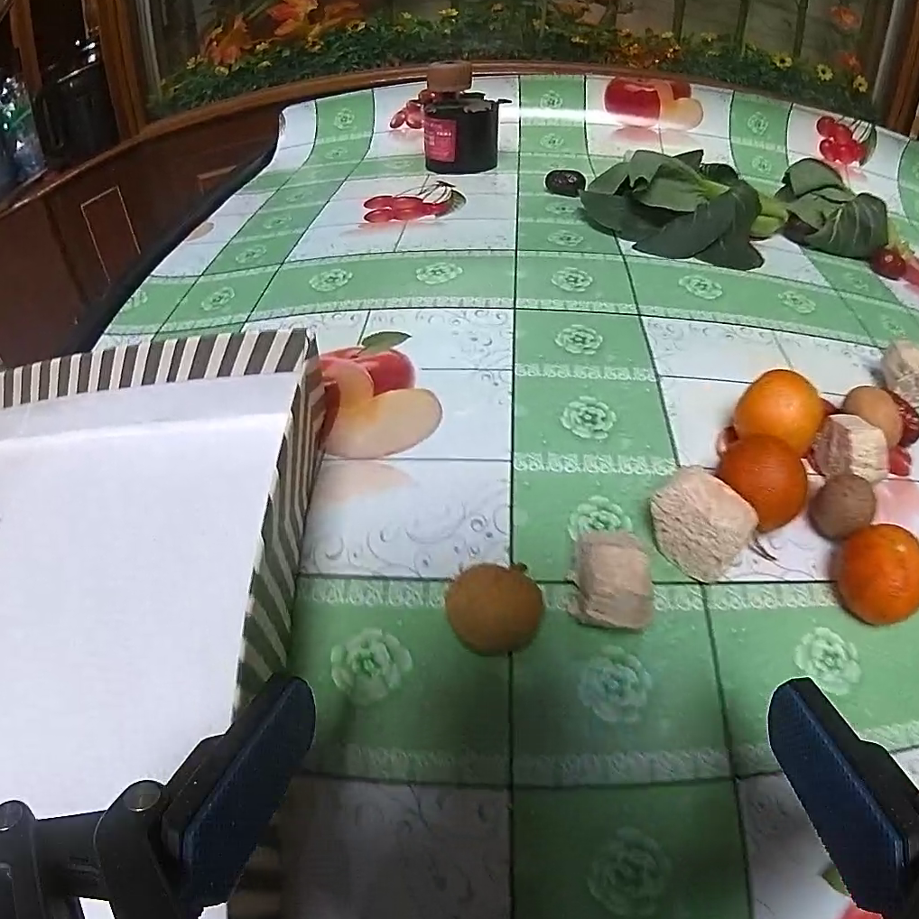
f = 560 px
Prompt: Width across the brown fruit, please.
Response: Roughly 0.026 m.

Prompt: If I'm looking through this camera, how far away is the striped box?
Response: The depth is 0.136 m.

Prompt: Need to know the nearer one: the dark red jar or the brown fruit.
Response: I'd say the brown fruit.

Prompt: Find the distance between the green fruit-print tablecloth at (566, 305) and the camera.
Response: 0.246 m or so.

